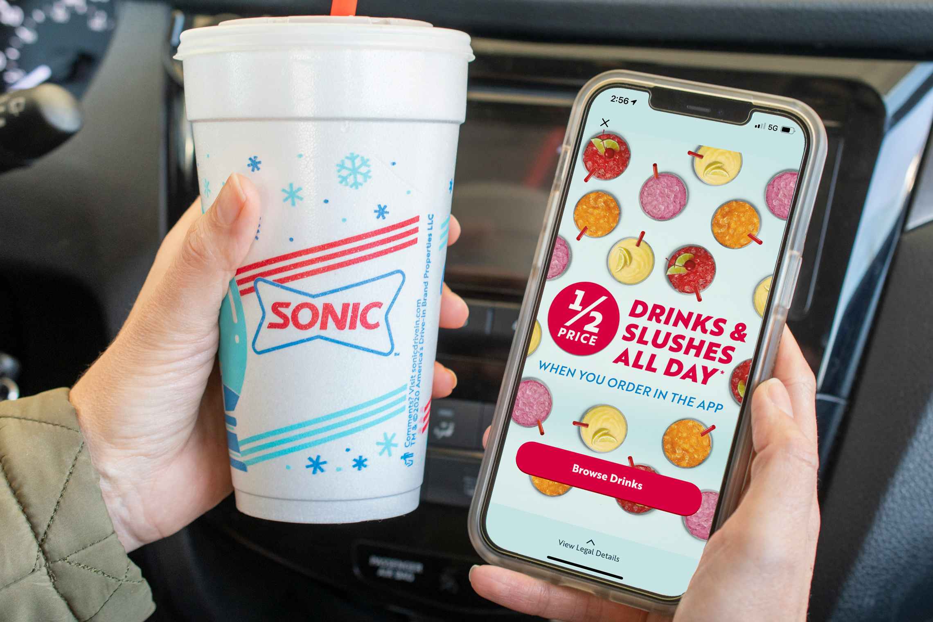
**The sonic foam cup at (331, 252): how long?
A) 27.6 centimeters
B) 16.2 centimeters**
B) 16.2 centimeters

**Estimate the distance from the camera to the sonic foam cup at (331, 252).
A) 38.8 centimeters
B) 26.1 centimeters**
A) 38.8 centimeters

